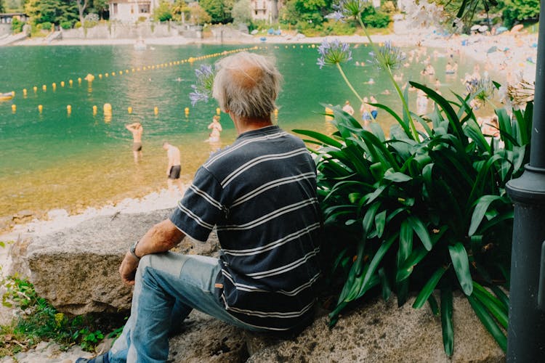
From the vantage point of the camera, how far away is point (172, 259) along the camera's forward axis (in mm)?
2359

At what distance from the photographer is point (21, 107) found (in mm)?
26203

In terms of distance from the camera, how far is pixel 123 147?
662 inches

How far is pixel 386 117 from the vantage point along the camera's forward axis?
18562 millimetres

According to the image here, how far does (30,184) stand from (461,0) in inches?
487

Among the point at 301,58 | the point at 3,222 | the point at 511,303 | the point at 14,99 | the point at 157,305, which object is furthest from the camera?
the point at 301,58

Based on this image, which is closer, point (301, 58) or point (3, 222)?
point (3, 222)

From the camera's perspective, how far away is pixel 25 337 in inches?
140

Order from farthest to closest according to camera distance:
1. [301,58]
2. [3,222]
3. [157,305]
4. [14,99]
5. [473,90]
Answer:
1. [301,58]
2. [14,99]
3. [3,222]
4. [473,90]
5. [157,305]

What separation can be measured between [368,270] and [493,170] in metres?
0.74

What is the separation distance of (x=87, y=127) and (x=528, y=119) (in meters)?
20.1

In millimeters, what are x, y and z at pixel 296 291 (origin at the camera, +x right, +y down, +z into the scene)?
(91, 423, 2209)

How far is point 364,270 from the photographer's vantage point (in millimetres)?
2416

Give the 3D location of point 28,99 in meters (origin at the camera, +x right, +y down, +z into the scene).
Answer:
(-12.21, -4.13, 28.83)

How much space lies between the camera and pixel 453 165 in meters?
2.53

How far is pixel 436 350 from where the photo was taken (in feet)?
7.11

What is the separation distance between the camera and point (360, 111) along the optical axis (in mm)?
21406

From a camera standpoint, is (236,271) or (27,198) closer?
(236,271)

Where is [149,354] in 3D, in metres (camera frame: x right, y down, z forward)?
(-0.51, 0.72, 2.40)

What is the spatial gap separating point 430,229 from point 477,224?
0.38m

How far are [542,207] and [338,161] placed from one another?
1506mm

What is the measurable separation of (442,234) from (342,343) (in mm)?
611

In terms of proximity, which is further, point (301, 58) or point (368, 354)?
point (301, 58)
